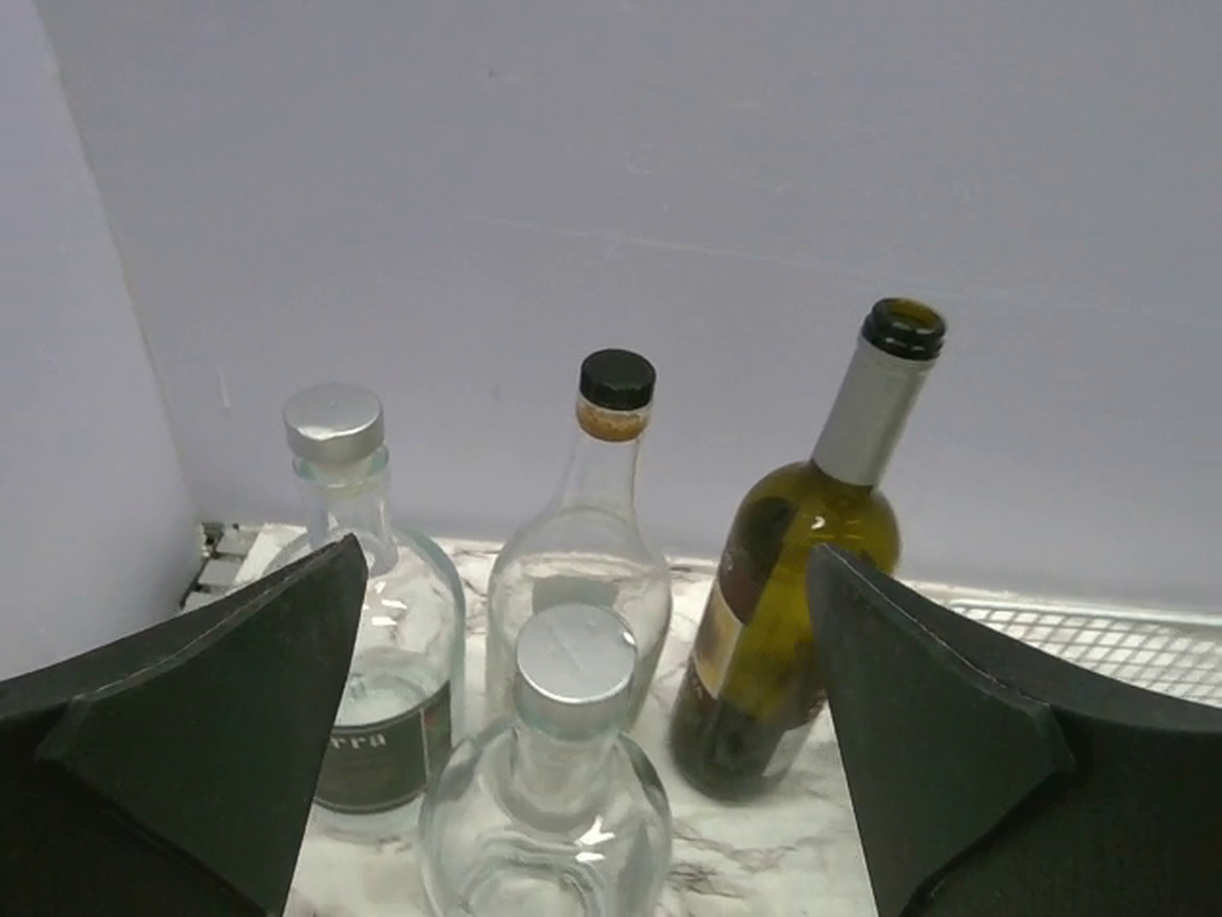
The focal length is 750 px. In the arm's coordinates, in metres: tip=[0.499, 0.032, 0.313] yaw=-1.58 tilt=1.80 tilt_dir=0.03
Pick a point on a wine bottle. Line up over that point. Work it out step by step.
Wine bottle: at (749, 702)
Spot straight below the gripper: (530, 881)
Error right in the image ≈ 0.101 m
Error up in the image ≈ 0.115 m
Image right, in the arm's axes = (cos(yaw), sin(yaw)) = (cos(-1.58), sin(-1.58)) = (-0.009, -1.000)
Image up, in the arm's axes = (-sin(yaw), cos(yaw)) = (1.000, -0.009)
Move = error right × image right + error up × image up = 0.101 × (-0.009, -1.000) + 0.115 × (1.000, -0.009) = (0.114, -0.102) m
Goal = tip + move = (0.499, 0.032) + (0.114, -0.102) = (0.613, -0.070) m
Distance to move = √(0.114² + (-0.102)²) = 0.153 m
Lined up to begin with (within 0.02 m)? 0.153 ≥ 0.02, so no
